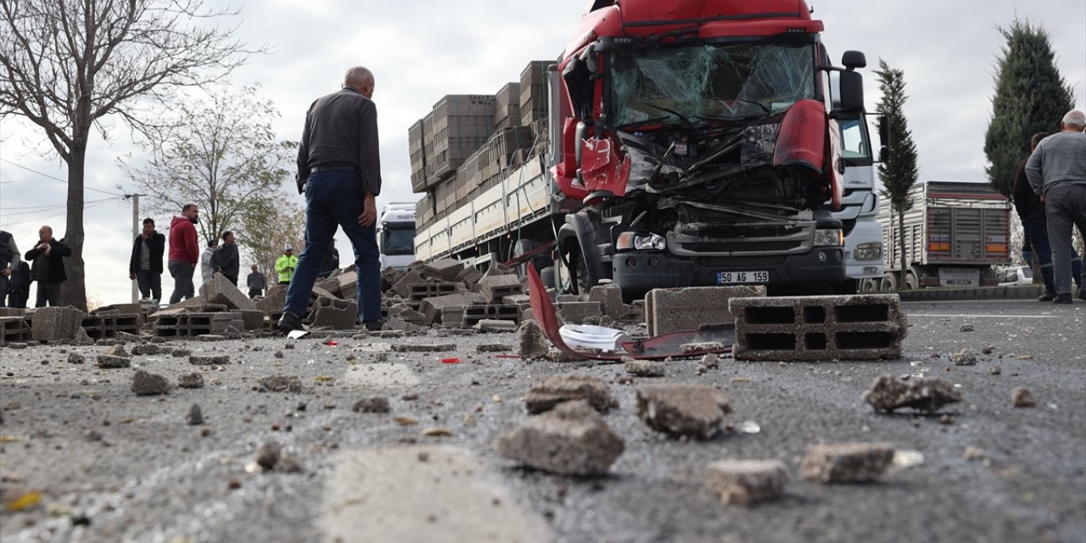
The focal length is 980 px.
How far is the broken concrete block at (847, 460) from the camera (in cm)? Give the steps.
Opposite edges: (800, 461), (893, 461)
Physical size ≈ 20.8 cm
Apparent size = 893 - 800 = 93 px
Distance from the camera = focal length * physical size / apparent size = 980 * 20.8 / 93 = 219.2 cm
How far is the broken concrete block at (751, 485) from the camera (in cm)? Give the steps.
Opposite edges: (707, 481), (787, 481)
Physical size ≈ 16.9 cm
Apparent size = 787 - 707 = 80 px
Distance from the camera = focal length * physical size / apparent size = 980 * 16.9 / 80 = 207.0 cm
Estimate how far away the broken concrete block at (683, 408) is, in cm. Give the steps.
Opposite edges: (636, 406), (732, 412)
Physical size ≈ 27.0 cm
Apparent size = sqrt((732 - 636)^2 + (412 - 406)^2) = 96 px
Distance from the camera = focal length * physical size / apparent size = 980 * 27.0 / 96 = 275.6 cm
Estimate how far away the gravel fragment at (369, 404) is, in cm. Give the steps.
Opposite edges: (352, 406), (391, 408)
Physical size ≈ 13.1 cm
Apparent size = sqrt((391 - 352)^2 + (408 - 406)^2) = 39 px
Distance from the camera = focal length * physical size / apparent size = 980 * 13.1 / 39 = 329.2 cm
